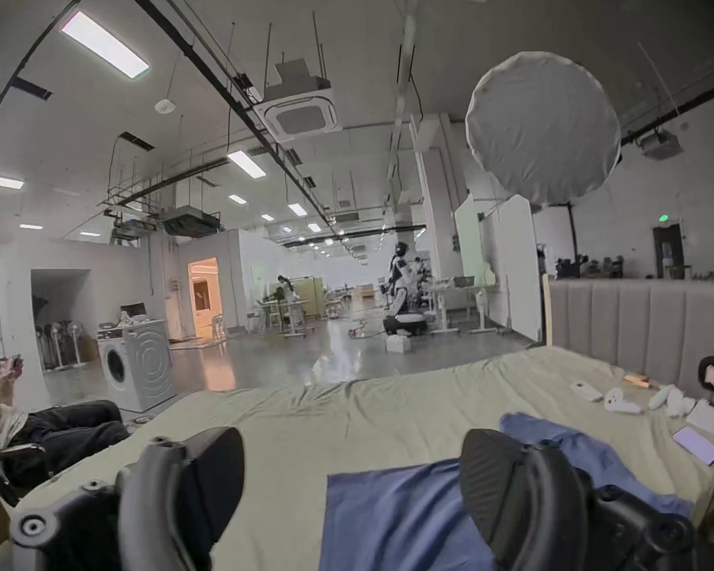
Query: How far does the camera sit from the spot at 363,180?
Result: 8.34 meters
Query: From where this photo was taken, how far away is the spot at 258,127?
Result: 4.08 meters
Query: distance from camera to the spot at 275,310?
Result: 6.74 meters
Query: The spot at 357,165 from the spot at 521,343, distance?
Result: 7.29 meters
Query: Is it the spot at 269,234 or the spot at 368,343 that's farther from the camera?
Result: the spot at 269,234
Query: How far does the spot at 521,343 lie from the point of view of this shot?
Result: 2.92 meters
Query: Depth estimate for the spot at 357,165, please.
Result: 8.25 meters
